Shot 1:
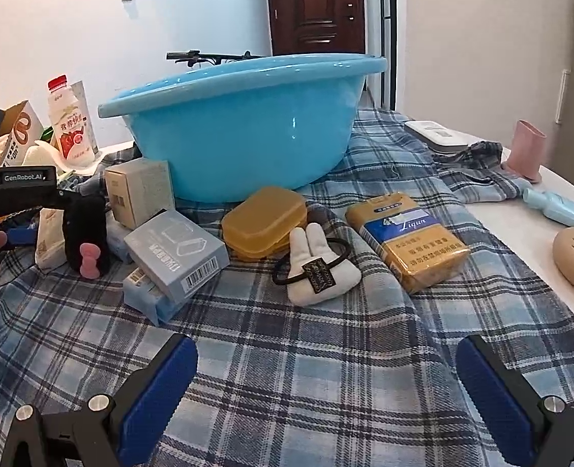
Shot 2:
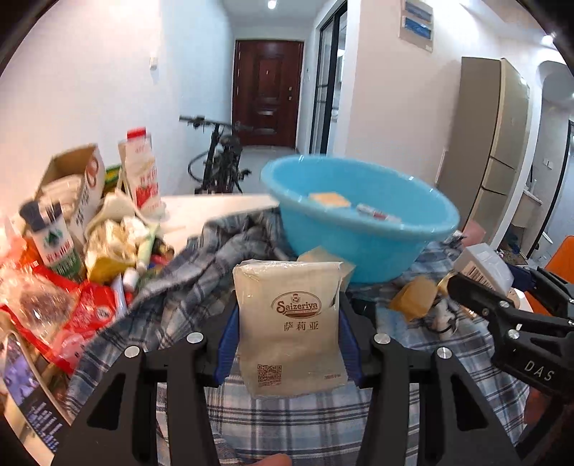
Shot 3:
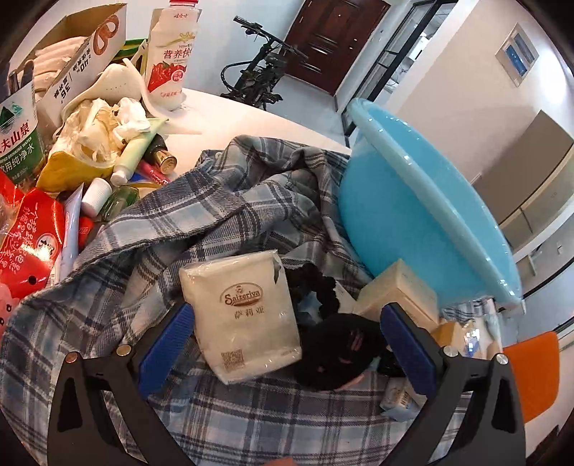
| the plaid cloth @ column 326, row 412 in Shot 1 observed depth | 13.3 centimetres. |
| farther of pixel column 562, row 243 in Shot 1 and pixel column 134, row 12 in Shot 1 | Pixel column 134, row 12 in Shot 1. |
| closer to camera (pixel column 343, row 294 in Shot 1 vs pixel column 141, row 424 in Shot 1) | Pixel column 141, row 424 in Shot 1. |
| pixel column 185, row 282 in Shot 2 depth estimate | 22.3 centimetres. |
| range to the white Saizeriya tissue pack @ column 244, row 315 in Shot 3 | 11.3 centimetres. |
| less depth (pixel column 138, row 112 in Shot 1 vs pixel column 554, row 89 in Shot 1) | Pixel column 138, row 112 in Shot 1. |
